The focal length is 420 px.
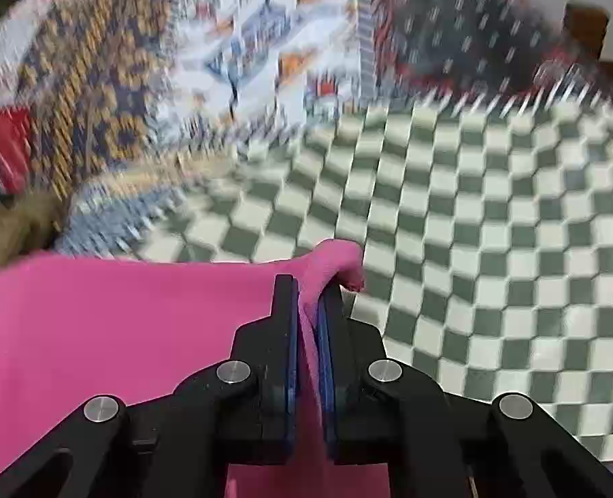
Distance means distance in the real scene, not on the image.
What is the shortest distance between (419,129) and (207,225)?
0.151m

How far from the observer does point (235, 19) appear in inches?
15.56

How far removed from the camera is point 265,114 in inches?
12.68

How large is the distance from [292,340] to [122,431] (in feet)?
0.144

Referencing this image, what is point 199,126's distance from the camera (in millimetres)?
351

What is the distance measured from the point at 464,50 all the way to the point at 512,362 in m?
0.227

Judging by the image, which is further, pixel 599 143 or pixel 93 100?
pixel 93 100

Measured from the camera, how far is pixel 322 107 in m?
0.311

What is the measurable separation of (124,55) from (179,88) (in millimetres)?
95

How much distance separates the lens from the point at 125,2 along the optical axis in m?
0.427

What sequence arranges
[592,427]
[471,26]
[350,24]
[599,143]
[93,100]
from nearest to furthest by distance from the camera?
[592,427] → [599,143] → [471,26] → [350,24] → [93,100]

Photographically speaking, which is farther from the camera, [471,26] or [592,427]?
[471,26]

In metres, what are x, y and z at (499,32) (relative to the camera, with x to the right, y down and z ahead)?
(0.150, -0.160, 0.266)

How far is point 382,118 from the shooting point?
0.903 ft

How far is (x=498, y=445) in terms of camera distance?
2.54 inches

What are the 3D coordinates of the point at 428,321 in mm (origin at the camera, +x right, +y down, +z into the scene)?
(60, 37, 200)

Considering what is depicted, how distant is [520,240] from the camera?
21.3 cm

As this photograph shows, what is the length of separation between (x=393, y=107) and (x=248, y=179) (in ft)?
0.395

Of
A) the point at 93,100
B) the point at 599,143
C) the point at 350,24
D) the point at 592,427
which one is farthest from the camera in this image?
the point at 93,100

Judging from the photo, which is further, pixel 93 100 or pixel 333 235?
pixel 93 100

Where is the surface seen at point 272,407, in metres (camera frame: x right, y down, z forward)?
(-0.006, 0.030, 0.076)

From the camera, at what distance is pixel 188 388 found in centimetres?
7.6

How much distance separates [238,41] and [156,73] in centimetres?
9.2
